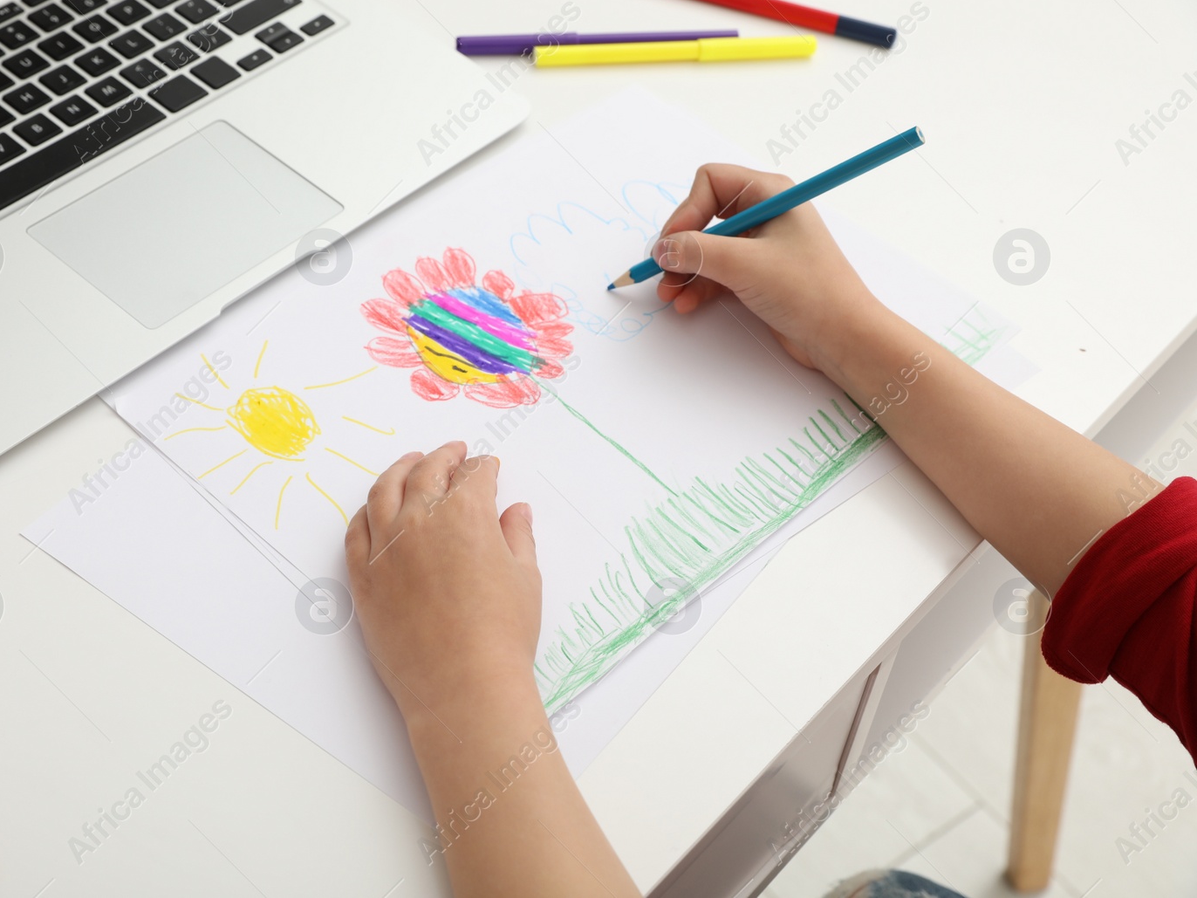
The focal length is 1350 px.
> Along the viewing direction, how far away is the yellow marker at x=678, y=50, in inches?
27.4 in
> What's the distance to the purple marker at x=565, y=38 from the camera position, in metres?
0.700 m
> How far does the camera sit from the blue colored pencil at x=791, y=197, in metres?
0.575 m
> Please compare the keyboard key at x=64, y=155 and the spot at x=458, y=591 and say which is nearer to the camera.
the spot at x=458, y=591
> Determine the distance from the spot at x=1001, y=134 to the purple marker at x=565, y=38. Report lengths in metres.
0.225 m
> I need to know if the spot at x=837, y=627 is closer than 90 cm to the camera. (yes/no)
yes
